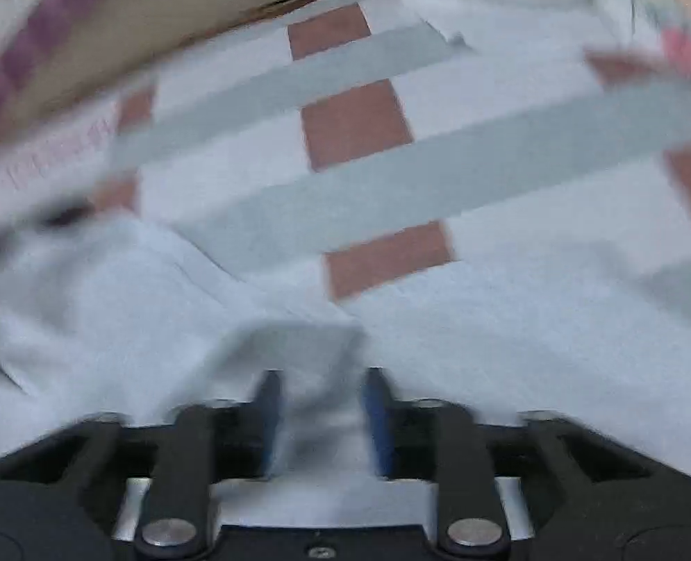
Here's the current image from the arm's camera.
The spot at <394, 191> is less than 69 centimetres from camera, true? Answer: Yes.
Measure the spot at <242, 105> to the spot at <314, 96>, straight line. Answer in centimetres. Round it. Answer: Around 6 centimetres, point to point.
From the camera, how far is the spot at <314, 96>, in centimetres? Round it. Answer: Roughly 37 centimetres from the viewpoint.
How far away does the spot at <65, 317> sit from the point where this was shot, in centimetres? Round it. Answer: It's about 32 centimetres away.
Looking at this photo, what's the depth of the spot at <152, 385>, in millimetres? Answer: About 259 millimetres from the camera.
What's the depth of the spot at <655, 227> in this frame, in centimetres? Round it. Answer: Around 24 centimetres.
